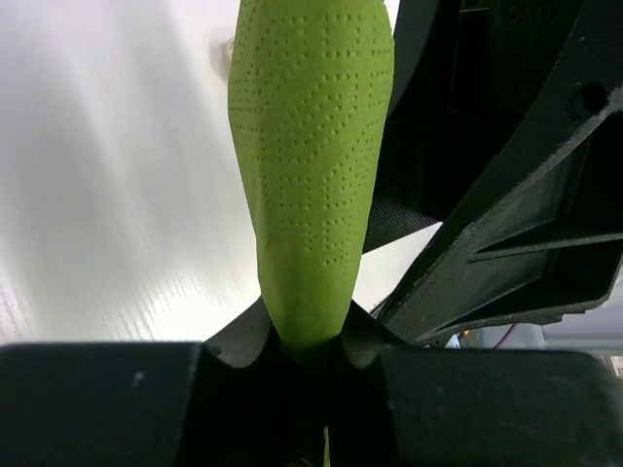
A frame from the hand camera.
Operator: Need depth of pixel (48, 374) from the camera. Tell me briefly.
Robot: Looks like 1.3 inches.
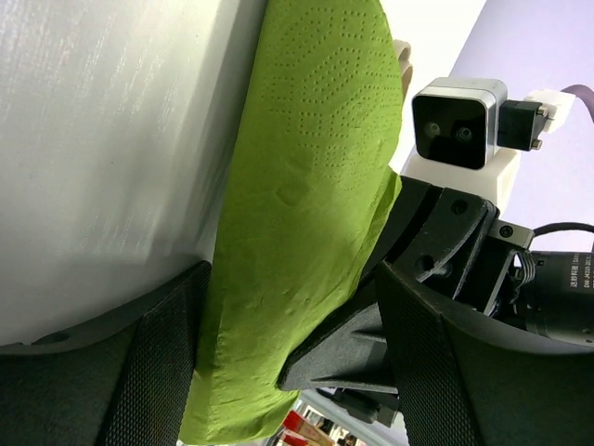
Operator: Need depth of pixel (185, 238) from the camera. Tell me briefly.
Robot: Looks like 4.9 inches.
